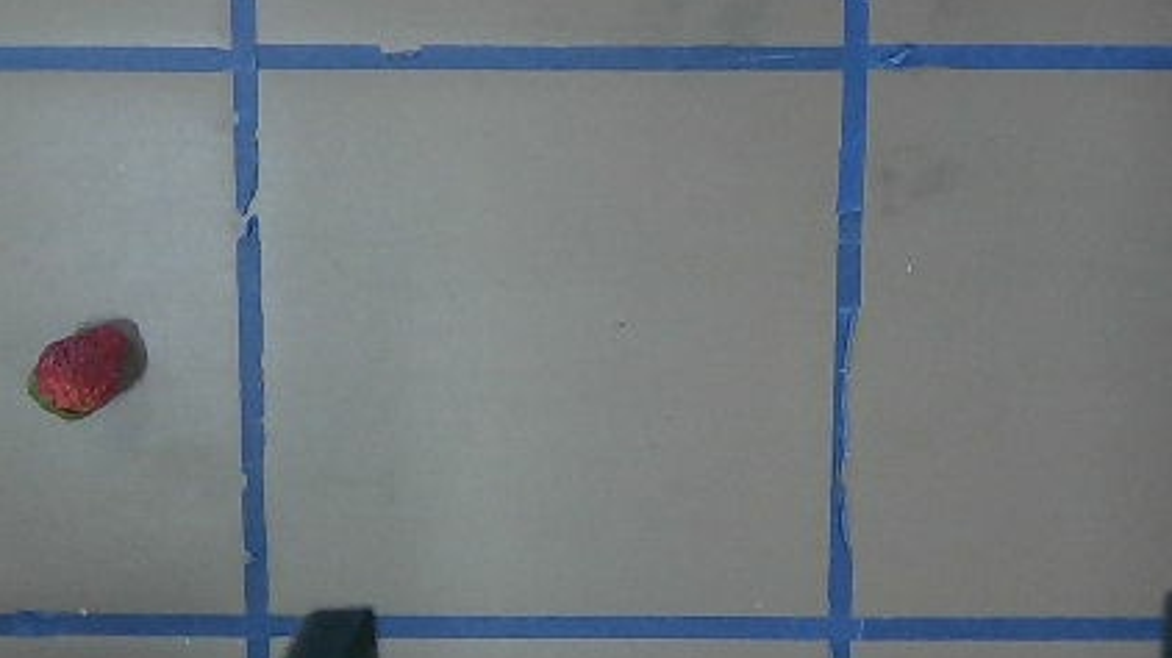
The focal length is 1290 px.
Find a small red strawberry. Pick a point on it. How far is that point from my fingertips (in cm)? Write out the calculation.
Where the fingertips would meet: at (762, 632), depth ≈ 16.0 cm
Small red strawberry: at (84, 370), depth ≈ 50.3 cm
Forward = object depth − fingertip depth = 50.3 − 16.0 = 34.3 cm
Right of the fingertips ≈ -23.9 cm
Down from the fingertips ≈ 2.1 cm
Total distance = √(forward² + right² + down²) = √(34.3² + (-23.9)² + 2.1²) = 41.9 cm
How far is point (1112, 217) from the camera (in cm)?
52.3
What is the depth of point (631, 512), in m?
0.536
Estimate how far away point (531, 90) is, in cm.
51.7
